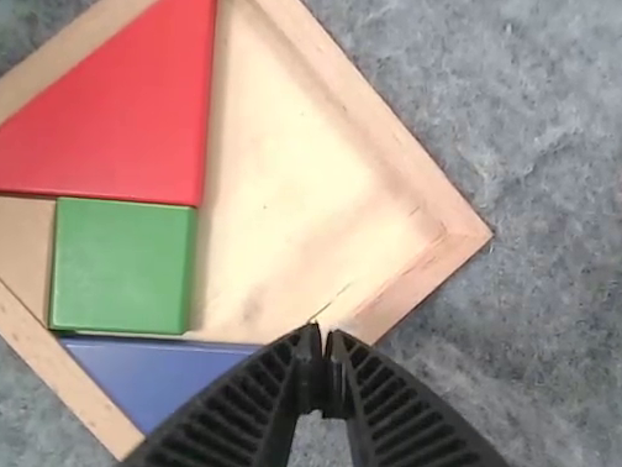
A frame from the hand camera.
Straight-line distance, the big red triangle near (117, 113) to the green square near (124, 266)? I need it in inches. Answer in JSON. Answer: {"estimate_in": 1.7}
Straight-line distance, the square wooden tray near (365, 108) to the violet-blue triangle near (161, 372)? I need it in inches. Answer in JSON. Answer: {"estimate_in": 3.8}
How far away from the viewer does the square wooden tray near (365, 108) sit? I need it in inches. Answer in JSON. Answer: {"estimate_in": 6.6}
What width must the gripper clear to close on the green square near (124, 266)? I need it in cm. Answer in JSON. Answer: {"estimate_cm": 3.7}
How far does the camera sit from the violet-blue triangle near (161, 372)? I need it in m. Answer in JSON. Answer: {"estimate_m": 0.159}
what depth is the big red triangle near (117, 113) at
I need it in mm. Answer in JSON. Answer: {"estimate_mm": 158}
